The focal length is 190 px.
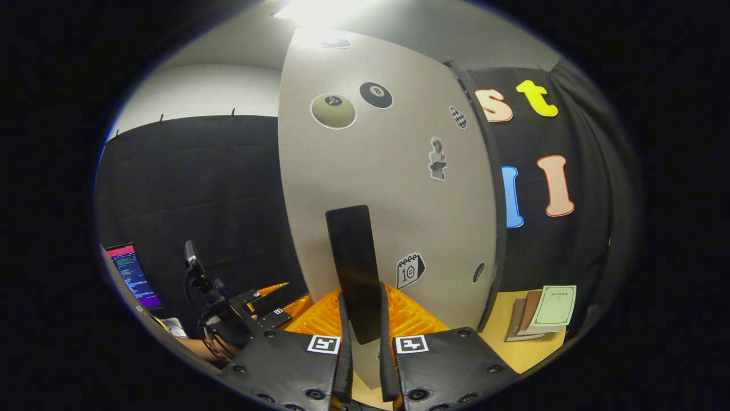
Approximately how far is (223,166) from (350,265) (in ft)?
3.592

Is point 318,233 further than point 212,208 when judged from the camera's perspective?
No

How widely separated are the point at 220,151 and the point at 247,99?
566 millimetres

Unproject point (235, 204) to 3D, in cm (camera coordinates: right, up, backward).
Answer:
(-72.7, 3.6, -82.3)

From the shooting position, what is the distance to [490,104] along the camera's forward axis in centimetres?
56.0

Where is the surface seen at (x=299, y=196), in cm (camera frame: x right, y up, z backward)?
(-4.3, 1.0, -11.2)

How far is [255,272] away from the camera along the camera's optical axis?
0.837 meters

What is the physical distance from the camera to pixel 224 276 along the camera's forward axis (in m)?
0.710

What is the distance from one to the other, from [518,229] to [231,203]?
4.808ft

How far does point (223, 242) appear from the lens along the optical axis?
752mm

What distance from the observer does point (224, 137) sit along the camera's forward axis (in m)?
0.770

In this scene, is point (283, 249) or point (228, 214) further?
point (283, 249)

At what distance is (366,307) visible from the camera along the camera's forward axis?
109 mm

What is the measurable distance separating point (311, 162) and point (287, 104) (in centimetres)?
5.9

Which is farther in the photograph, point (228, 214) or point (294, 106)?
point (228, 214)

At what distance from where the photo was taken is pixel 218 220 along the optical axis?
0.752 metres

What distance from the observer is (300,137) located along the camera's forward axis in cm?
10.8

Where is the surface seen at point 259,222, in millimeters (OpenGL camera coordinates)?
(-602, -81, -899)

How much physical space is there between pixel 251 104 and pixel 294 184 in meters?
1.419

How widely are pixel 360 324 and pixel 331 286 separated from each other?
0.133 ft

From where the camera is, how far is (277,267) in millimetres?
925
